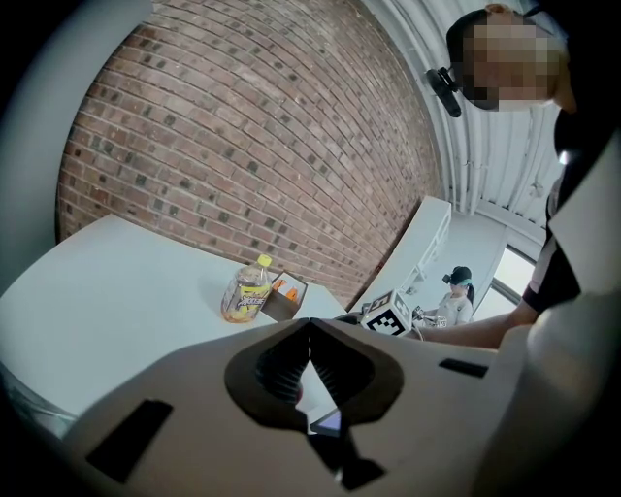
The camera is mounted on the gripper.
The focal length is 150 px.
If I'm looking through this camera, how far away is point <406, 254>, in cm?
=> 118.7 centimeters
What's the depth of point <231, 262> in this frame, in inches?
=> 24.4 inches
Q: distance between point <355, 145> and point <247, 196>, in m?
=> 0.618 meters
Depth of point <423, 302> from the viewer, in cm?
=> 166.4 centimeters
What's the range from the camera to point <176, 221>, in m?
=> 0.451 meters
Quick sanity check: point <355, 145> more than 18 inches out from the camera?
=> yes
